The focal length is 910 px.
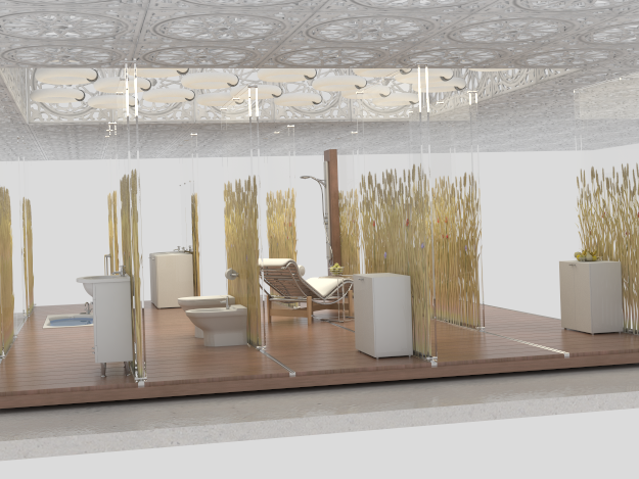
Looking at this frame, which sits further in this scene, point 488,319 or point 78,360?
point 488,319

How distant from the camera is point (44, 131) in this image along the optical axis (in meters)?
14.0

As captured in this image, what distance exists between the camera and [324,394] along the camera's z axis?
24.4 ft

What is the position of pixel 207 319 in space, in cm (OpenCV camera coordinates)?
(-114, 81, 917)

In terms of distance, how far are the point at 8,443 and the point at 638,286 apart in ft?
20.3

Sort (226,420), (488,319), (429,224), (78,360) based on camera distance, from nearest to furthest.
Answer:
(226,420) → (429,224) → (78,360) → (488,319)

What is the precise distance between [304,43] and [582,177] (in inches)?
154

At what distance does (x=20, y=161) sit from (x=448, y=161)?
6.45 m

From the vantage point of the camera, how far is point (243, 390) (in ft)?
24.3

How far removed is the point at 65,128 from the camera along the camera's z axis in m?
13.7

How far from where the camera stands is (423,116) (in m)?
7.96

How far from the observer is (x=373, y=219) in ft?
30.1

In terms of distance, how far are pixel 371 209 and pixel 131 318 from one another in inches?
113

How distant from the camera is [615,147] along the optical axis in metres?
9.46

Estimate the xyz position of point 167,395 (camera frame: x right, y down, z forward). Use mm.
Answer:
(-1224, 1256, 7252)

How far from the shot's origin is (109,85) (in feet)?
36.3

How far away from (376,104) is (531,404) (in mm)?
3380

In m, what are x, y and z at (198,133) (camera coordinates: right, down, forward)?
(-2.05, -1.80, 15.26)

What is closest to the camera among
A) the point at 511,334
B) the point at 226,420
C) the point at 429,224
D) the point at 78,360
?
the point at 226,420

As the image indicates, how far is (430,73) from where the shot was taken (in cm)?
1125

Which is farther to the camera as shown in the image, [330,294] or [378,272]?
[330,294]

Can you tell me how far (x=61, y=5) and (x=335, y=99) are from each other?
8415mm

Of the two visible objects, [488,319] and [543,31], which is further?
[488,319]
